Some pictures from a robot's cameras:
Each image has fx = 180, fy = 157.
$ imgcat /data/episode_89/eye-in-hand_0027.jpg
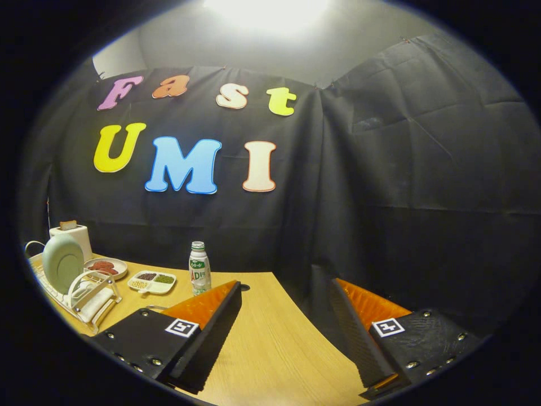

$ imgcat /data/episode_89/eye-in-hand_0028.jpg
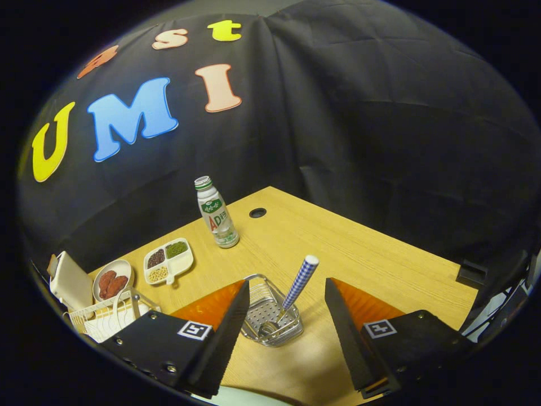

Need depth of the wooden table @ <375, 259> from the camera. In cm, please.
30.1 cm
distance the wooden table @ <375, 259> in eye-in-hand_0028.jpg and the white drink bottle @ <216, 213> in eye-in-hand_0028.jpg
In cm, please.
34.1 cm
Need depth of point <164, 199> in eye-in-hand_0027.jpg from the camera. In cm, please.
75.5 cm
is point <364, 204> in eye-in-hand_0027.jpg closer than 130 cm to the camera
Yes
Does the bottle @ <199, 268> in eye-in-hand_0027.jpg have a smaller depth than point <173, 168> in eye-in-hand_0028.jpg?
Yes
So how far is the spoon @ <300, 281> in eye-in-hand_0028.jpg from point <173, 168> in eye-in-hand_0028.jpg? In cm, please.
68.0 cm
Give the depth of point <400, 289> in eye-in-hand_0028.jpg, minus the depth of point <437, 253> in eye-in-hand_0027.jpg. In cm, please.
-11.8 cm
